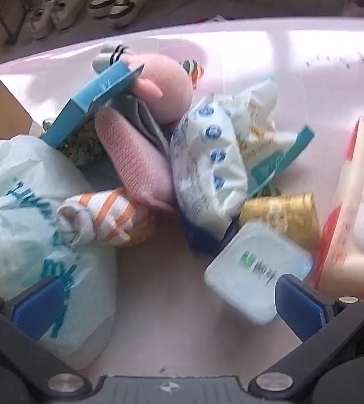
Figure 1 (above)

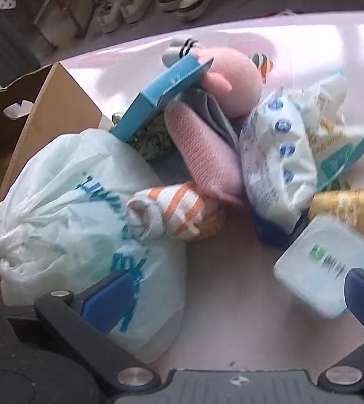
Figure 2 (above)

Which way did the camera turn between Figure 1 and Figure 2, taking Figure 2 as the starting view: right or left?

Right

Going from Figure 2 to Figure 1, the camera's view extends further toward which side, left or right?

Right

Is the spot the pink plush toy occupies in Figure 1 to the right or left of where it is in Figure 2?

Left

